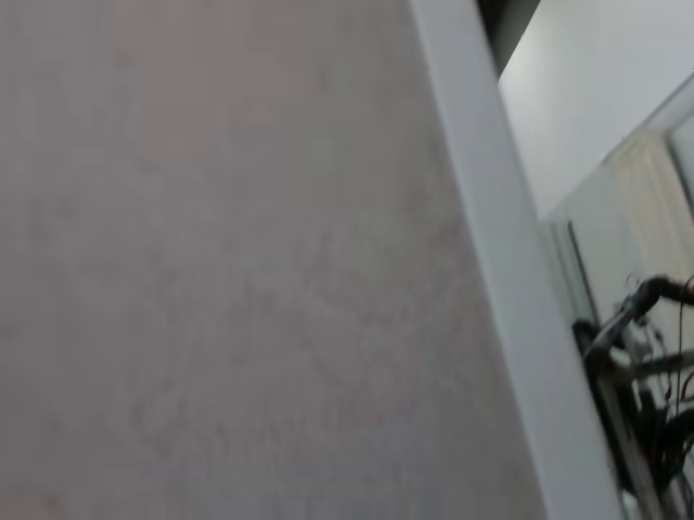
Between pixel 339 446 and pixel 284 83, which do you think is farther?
pixel 284 83

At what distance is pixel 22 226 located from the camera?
2.038 feet

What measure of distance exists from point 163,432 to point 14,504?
131 millimetres

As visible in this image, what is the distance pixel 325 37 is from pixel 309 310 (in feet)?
0.977

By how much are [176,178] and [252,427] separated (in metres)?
0.249

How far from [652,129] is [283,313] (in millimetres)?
4522

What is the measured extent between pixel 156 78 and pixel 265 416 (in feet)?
1.180

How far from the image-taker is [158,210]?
2.057 feet

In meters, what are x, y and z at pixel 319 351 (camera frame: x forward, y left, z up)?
(0.589, 0.031, -0.081)

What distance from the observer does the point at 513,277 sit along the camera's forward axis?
620 millimetres

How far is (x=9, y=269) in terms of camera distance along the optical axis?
0.608 meters

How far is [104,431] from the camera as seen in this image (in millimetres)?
565

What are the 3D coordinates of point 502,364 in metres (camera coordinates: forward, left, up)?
(0.594, -0.134, -0.093)

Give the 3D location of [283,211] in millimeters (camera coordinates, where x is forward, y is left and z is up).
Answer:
(629, 68, 48)

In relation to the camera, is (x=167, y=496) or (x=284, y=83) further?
(x=284, y=83)

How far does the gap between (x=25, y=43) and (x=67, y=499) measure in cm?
45.6

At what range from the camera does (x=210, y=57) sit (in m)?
0.683

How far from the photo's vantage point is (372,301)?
606 mm

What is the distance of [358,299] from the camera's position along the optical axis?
1.987 ft

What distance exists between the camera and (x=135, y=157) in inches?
25.36
